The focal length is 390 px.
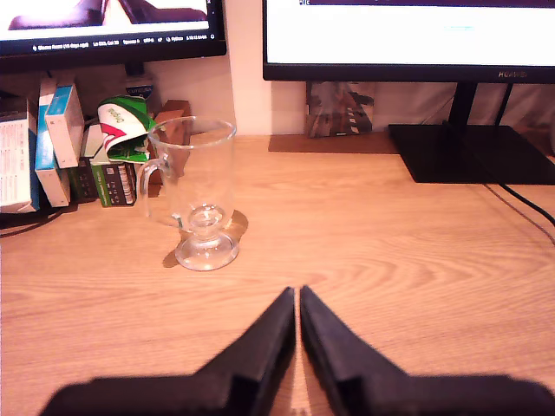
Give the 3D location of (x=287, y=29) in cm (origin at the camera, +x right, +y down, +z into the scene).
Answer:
(0.0, -20.2, 42.6)

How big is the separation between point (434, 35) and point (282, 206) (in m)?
0.24

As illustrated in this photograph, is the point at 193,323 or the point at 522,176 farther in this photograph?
the point at 522,176

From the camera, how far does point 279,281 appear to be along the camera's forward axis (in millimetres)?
320

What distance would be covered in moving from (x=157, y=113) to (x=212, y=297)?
1.122 feet

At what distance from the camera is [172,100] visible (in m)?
0.56

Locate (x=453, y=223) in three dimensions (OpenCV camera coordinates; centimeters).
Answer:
(16.7, 0.7, 39.5)

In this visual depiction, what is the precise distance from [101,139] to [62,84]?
0.08m

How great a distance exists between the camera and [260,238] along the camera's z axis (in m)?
0.37

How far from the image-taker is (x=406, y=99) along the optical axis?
1.946 ft

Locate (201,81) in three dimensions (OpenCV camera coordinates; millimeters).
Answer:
(-121, -189, 552)

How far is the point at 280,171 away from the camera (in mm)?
495

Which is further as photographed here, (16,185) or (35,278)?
(16,185)

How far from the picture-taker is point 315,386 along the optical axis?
0.10m

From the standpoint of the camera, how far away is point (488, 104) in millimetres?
602

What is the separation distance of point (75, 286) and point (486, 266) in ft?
1.12

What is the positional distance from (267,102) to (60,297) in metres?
0.39

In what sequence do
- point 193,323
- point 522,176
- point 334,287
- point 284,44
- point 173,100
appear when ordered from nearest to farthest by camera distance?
1. point 193,323
2. point 334,287
3. point 284,44
4. point 522,176
5. point 173,100

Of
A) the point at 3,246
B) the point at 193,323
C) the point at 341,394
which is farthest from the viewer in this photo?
the point at 3,246

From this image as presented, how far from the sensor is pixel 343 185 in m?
0.46

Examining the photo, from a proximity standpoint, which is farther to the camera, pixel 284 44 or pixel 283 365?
pixel 284 44

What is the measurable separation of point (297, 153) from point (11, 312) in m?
0.37

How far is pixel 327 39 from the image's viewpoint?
43.0cm
